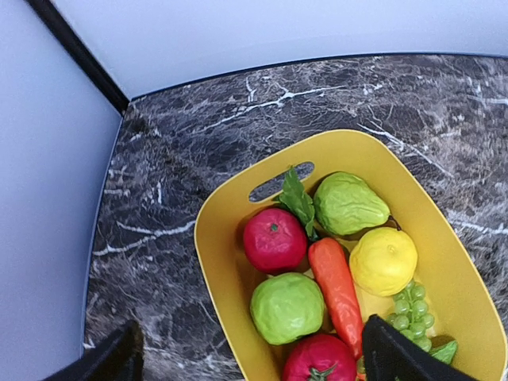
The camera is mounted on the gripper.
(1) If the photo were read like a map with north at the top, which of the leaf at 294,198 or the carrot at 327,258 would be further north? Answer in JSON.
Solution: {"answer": "the leaf"}
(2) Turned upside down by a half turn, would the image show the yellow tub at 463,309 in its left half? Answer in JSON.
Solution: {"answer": "yes"}
